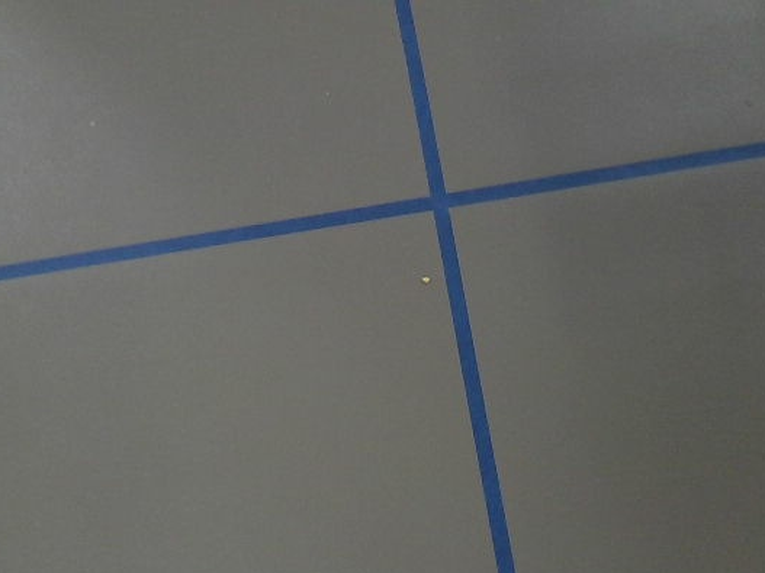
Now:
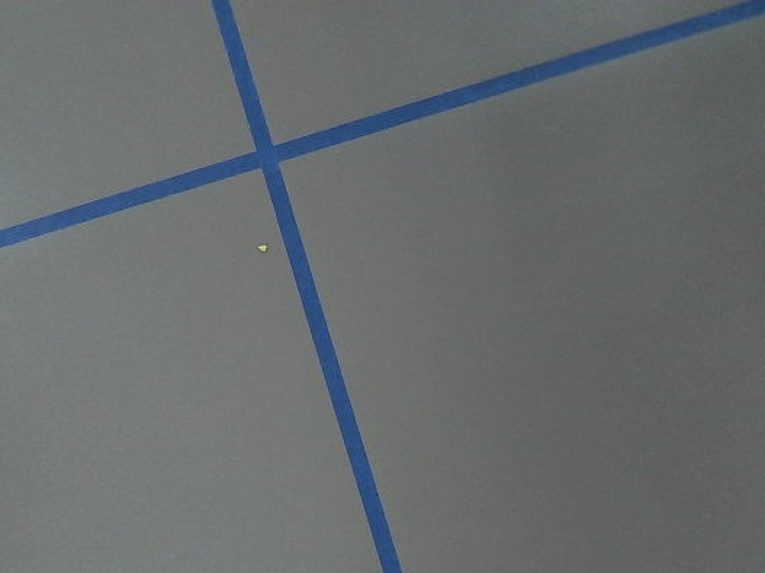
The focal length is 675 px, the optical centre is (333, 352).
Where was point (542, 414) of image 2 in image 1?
[667, 463]
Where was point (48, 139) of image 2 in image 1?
[249, 163]
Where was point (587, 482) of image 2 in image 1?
[704, 533]
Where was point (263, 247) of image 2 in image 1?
[426, 278]
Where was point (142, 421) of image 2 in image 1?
[297, 419]
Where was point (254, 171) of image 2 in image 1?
[426, 213]
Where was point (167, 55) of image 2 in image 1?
[362, 106]
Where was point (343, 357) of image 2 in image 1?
[487, 386]
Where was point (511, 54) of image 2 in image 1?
[666, 142]
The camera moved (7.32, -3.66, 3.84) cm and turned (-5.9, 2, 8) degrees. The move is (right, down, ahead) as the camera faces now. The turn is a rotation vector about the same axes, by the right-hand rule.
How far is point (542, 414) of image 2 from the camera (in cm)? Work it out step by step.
Match in image 1: (667, 463)
Lens distortion: small
With the camera's turn undone = (667, 463) rotated by (5.9, -2, -8) degrees = (643, 347)
Parallax in x = 643 - 542 = 101 px
Pixels from centre = 643 - 333 = 310 px
Depth = (focal length · move right - pixels from centre · move ahead) / parallax = (675 · 7.32 - 310 · 3.84) / 101 = (4941 - 1190.4) / 101 = 3750.6 / 101 = 37.1 cm
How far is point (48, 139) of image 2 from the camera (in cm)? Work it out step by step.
Match in image 1: (249, 163)
Lens distortion: small
With the camera's turn undone = (249, 163) rotated by (5.9, -2, -8) degrees = (190, 100)
Parallax in x = 190 - 48 = 142 px
Pixels from centre = 190 - 333 = -143 px
Depth = (focal length · move right - pixels from centre · move ahead) / parallax = (675 · 7.32 - (-143) · 3.84) / 142 = (4941 - (-549.12)) / 142 = 5490.12 / 142 = 38.7 cm
